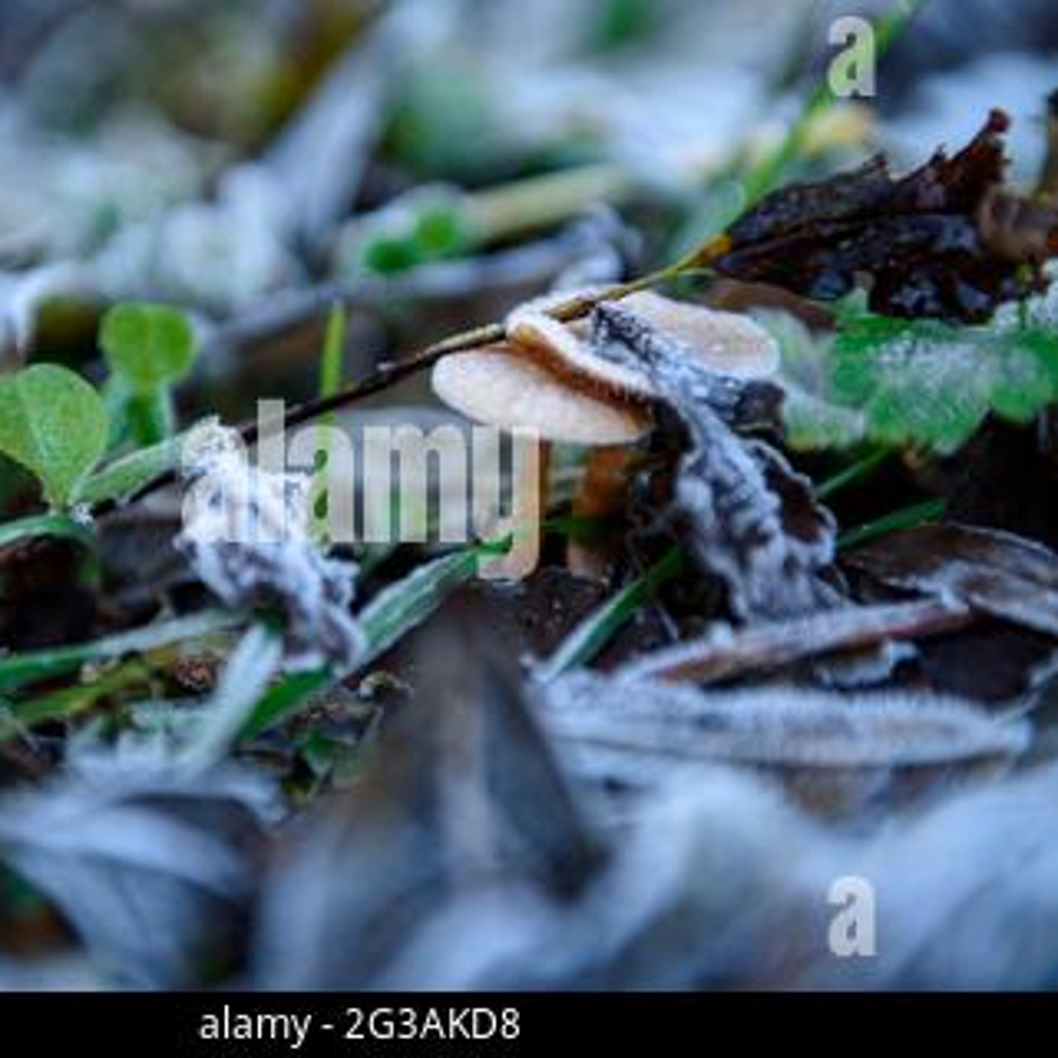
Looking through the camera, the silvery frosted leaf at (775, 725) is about 17.2 cm away.
